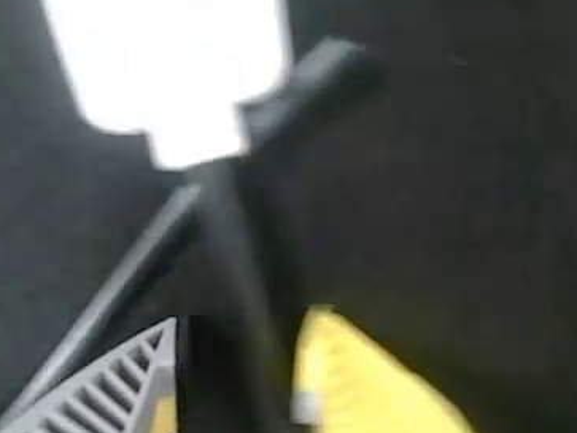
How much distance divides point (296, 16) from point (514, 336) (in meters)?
0.060

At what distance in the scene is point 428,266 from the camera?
4.51 inches

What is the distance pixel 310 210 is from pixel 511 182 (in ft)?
0.101

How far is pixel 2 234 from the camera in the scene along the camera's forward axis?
0.109m

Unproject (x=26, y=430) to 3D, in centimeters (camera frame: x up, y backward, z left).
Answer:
(-2.9, -9.5, 3.5)

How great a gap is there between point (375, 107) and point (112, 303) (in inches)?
1.99

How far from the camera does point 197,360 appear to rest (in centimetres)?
11.3

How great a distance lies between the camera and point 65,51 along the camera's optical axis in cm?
10.8

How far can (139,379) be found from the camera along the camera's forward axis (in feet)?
0.348

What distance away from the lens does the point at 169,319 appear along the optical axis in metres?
0.112

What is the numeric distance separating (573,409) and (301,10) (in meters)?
0.075

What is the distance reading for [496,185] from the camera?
4.49 inches

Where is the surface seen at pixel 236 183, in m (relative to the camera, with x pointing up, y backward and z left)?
(0.005, -0.112, 0.008)

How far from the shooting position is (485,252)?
0.115 m

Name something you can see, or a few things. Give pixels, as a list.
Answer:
- black cable [236, 277]
- cord [215, 231]
- white outlet block [161, 0]
